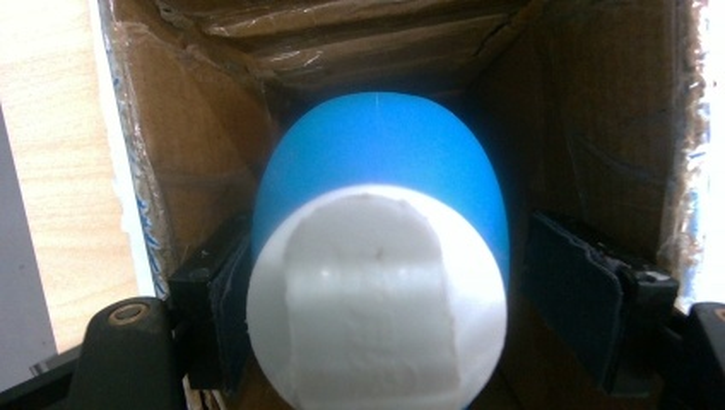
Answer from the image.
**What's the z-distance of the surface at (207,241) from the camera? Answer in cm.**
About 8 cm

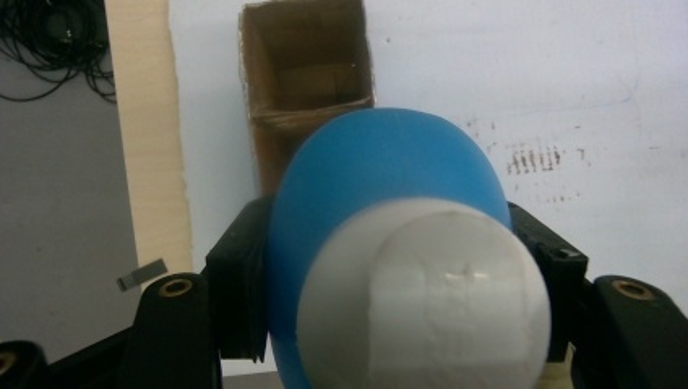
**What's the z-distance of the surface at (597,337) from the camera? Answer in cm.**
About 7 cm

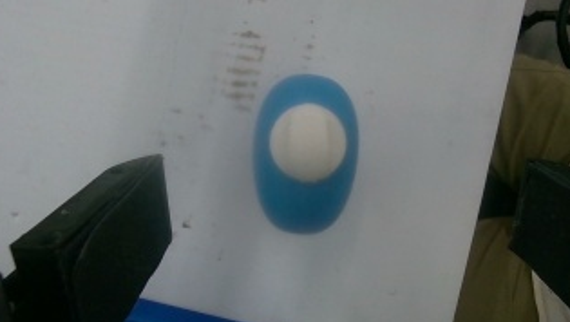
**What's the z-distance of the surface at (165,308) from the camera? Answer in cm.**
About 36 cm

